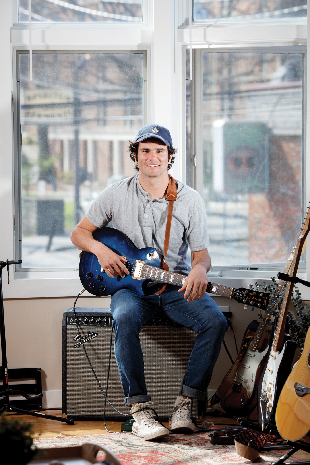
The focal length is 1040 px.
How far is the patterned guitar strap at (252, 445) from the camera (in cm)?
434.2
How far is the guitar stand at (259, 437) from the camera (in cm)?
439.0
